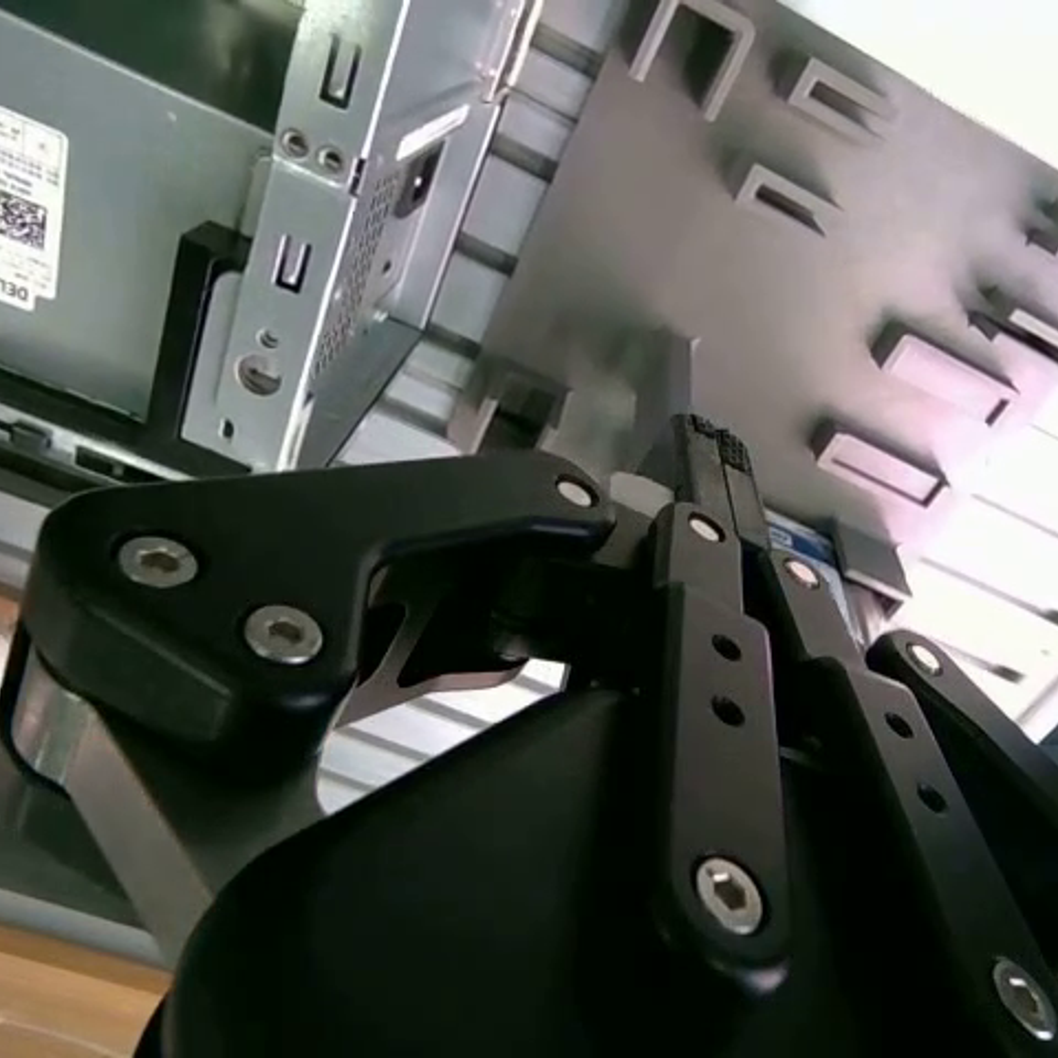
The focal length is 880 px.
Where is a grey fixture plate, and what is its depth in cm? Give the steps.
Location: (759, 241)
Endpoints: (549, 192), (1033, 410)
Size in pixels = sqrt((1033 - 549)^2 + (410 - 192)^2) = 531 px
Physical size ≈ 21.2 cm
Depth = focal length * physical size / size in pixels = 880 * 21.2 / 531 = 35.1 cm
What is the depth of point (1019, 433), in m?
0.36
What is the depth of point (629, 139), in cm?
31.2
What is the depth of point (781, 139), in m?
0.31
